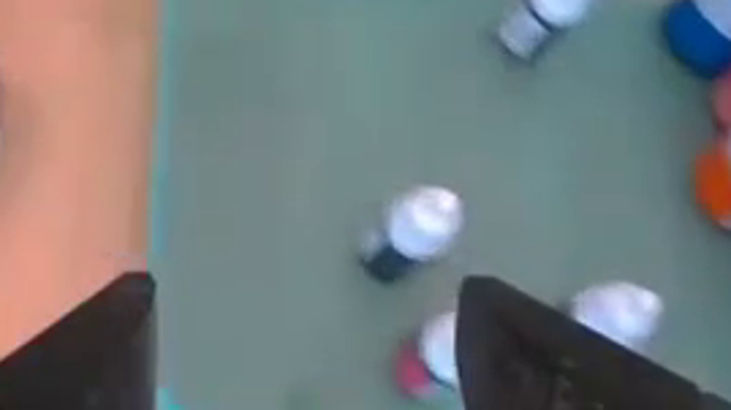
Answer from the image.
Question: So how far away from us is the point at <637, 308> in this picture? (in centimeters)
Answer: 25.1 cm

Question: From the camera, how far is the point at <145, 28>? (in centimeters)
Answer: 28.7 cm

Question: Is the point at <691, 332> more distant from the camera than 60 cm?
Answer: No

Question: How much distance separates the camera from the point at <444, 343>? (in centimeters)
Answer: 23.9 cm

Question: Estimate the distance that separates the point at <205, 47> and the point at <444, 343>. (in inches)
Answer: 5.0 in

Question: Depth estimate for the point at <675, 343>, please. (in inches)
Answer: 11.9 in

